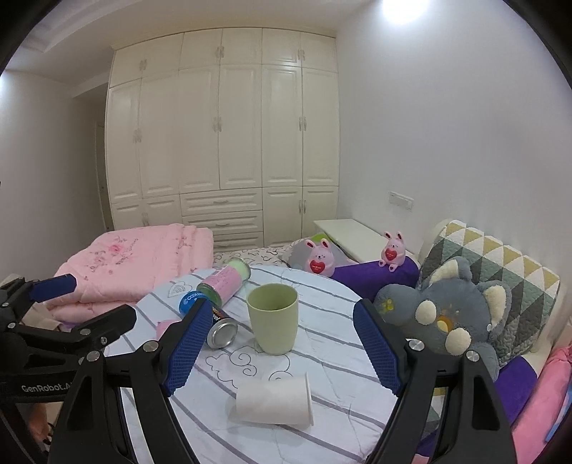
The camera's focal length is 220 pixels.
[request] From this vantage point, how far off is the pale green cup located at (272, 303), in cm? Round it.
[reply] I'd estimate 36 cm.
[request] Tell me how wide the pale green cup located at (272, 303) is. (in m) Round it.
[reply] 0.07 m or so.
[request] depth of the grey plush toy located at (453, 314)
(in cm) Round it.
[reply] Depth: 54 cm.
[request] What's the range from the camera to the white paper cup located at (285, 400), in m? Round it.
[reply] About 0.20 m.
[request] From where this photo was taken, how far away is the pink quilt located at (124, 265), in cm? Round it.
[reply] Maybe 90 cm.
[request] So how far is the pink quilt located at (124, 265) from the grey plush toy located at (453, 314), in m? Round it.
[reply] Best guess: 1.41 m.
